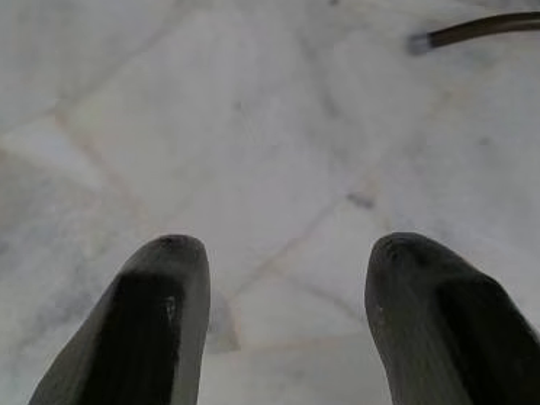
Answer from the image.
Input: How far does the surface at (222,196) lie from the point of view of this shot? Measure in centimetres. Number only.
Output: 72.2
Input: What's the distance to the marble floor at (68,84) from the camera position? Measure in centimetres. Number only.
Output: 76.8
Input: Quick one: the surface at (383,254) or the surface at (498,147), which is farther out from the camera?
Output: surface at (498,147)
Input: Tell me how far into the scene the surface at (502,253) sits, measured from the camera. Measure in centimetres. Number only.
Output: 72.8
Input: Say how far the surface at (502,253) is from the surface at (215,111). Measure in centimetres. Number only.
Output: 40.1
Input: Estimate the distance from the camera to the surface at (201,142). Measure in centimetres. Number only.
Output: 74.5
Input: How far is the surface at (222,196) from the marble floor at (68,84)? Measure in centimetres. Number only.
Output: 26.0
